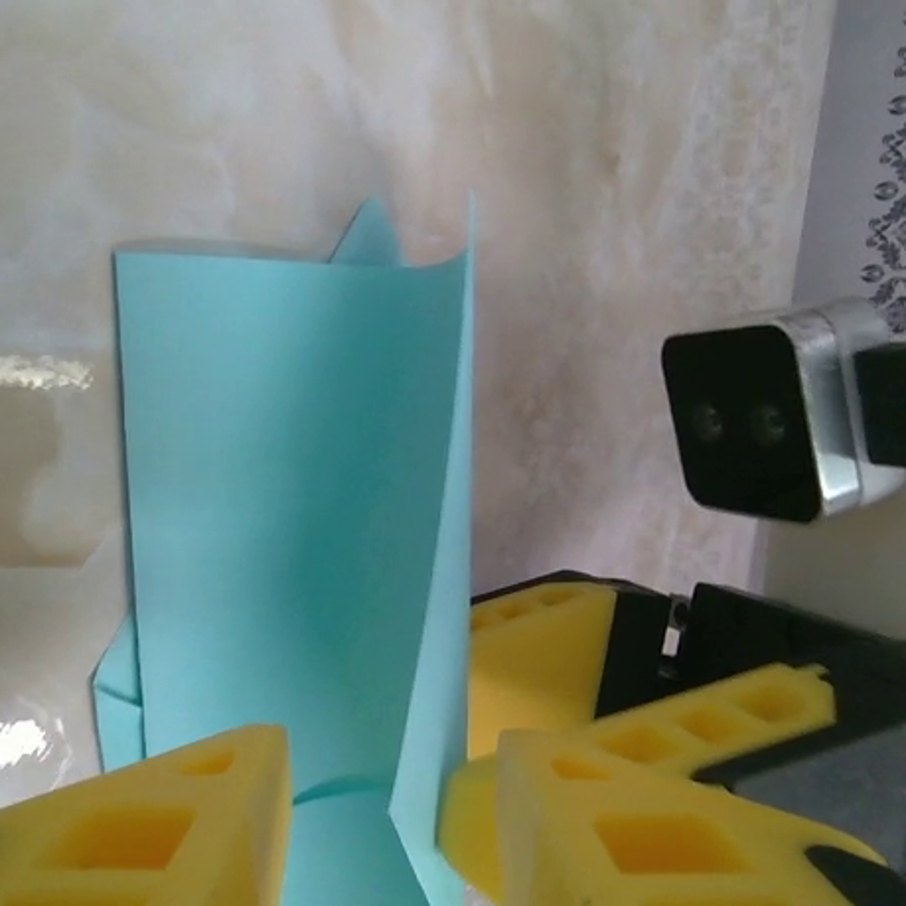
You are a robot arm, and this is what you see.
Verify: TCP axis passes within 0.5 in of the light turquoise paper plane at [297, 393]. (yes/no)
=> No.
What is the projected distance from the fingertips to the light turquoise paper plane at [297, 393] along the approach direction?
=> 59 mm.
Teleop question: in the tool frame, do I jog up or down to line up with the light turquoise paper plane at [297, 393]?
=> Up.
